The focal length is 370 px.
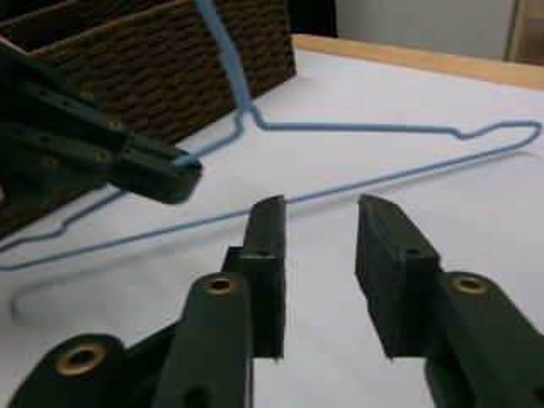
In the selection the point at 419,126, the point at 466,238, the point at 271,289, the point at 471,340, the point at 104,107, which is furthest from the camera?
the point at 104,107

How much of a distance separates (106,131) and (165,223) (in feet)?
0.396

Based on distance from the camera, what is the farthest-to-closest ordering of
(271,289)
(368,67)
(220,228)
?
(368,67) > (220,228) > (271,289)

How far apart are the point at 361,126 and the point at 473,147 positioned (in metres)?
0.092

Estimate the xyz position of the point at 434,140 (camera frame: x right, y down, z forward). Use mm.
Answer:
(134, -52, 297)

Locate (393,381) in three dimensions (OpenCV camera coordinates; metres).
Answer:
(0.056, 0.082, 0.167)

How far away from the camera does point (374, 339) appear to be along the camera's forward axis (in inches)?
7.24

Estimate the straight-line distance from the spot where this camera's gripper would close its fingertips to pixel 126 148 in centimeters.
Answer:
11.2

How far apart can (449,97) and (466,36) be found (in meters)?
1.163

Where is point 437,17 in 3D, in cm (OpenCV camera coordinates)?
(60.0, -67.4, 130.0)

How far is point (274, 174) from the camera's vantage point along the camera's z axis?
310mm

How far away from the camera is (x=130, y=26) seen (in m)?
0.319

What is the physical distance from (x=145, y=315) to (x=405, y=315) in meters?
0.191

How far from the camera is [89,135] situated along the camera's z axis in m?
0.185

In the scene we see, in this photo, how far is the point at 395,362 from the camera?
173 millimetres

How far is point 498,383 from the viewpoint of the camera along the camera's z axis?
0.047 m

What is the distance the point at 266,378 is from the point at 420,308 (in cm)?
12.9

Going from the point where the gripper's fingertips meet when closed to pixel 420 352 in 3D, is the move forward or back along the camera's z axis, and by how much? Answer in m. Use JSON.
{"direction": "back", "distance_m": 0.033}

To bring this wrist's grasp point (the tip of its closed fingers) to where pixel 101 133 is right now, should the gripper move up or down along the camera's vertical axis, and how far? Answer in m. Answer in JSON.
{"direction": "up", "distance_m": 0.041}

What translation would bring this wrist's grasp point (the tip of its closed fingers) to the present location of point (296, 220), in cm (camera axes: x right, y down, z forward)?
(0.3, 0.5, 15.1)

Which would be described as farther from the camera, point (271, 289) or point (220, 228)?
point (220, 228)

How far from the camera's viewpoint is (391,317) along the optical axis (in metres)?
0.078

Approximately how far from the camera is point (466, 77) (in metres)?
0.396

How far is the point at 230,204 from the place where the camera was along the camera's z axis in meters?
0.293

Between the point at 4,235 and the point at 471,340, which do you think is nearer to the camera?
the point at 471,340

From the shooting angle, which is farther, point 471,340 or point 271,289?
point 271,289

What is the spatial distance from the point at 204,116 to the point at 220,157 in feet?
0.230
